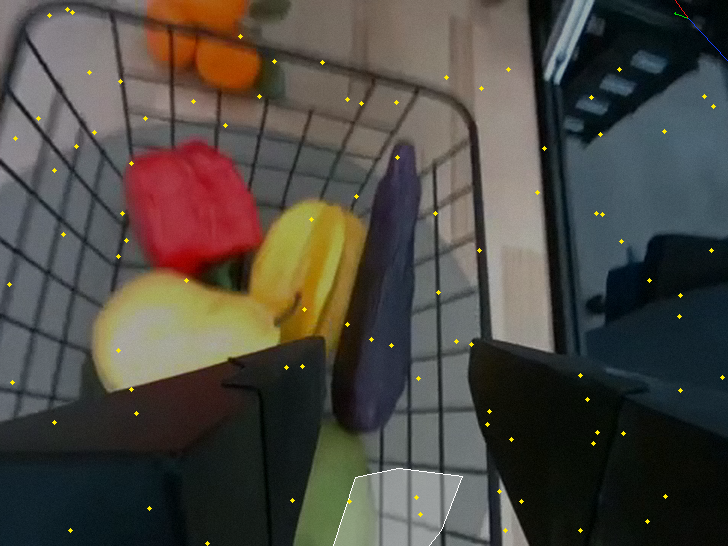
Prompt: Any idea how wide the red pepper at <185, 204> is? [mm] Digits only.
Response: 63

